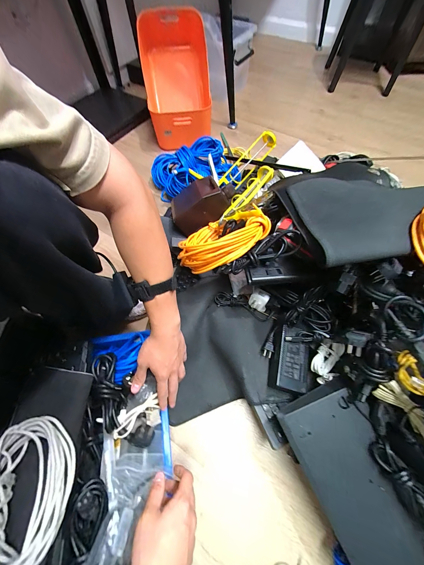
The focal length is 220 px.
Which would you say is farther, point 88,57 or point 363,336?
point 88,57

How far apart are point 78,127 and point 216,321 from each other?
457 mm

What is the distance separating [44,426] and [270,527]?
1.554ft

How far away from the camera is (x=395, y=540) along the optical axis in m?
0.346

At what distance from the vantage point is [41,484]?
0.977 ft

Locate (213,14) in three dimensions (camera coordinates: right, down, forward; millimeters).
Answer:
(7, -1003, 810)

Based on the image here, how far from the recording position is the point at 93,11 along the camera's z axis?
0.936 metres

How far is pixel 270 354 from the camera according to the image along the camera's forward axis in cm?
50.3

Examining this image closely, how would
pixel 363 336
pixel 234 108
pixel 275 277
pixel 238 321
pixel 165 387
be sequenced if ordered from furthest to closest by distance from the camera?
pixel 234 108
pixel 238 321
pixel 275 277
pixel 165 387
pixel 363 336

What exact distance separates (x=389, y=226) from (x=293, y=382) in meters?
0.339

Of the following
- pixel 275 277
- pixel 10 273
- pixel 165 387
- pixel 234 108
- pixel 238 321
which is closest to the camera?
pixel 10 273

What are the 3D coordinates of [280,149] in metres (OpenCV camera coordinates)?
(0.304, -0.591, 0.964)

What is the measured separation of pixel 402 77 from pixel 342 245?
4.775 ft

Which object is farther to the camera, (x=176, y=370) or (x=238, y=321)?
(x=238, y=321)

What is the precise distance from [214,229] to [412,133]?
109.0cm

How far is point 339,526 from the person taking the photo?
1.169 ft

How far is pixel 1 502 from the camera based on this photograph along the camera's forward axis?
315 millimetres

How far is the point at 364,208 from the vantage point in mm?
403

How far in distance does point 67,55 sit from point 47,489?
1.564 m

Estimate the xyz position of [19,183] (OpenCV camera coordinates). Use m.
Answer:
(-0.164, -0.085, 0.185)

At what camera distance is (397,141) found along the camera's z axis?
0.954 m

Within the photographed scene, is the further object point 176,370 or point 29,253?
point 176,370

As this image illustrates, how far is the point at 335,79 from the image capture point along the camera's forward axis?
1144 mm
